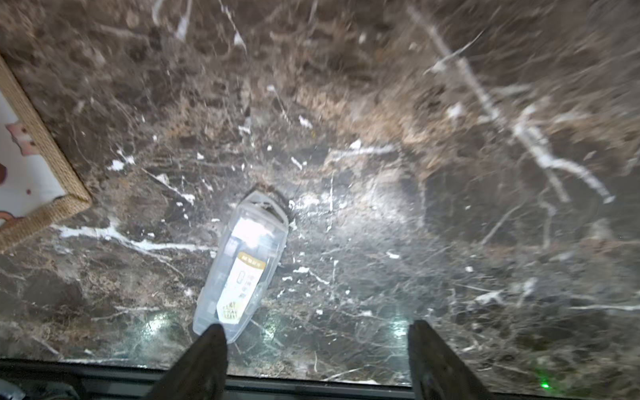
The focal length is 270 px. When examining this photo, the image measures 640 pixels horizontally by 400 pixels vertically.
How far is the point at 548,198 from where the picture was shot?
17.8 centimetres

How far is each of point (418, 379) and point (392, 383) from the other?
21.3cm

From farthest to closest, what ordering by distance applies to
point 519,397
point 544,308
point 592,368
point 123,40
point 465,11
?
point 519,397
point 592,368
point 544,308
point 123,40
point 465,11

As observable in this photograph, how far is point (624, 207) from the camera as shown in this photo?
176 millimetres

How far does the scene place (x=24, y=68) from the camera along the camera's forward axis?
17.4 cm

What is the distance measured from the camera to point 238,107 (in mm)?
172

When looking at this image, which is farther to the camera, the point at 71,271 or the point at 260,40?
the point at 71,271

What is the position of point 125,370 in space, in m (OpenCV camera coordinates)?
(-0.219, 0.178, 0.308)

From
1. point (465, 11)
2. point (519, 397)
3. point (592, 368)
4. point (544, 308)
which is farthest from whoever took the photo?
point (519, 397)

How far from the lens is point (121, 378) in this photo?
31.3cm

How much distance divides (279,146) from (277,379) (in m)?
0.235

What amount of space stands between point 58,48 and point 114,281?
0.602 ft

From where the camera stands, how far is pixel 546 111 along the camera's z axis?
0.156 metres

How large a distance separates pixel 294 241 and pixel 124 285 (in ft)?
0.570

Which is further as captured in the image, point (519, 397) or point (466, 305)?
point (519, 397)

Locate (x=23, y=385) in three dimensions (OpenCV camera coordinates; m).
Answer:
(-0.348, 0.202, 0.320)

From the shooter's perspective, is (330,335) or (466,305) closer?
(466,305)

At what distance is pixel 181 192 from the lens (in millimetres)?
203

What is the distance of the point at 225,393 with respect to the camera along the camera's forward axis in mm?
302

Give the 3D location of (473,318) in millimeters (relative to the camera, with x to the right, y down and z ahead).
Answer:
(127, 91, 227)

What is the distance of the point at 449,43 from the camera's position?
0.480ft

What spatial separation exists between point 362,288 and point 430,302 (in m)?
0.056

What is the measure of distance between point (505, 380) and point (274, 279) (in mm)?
228
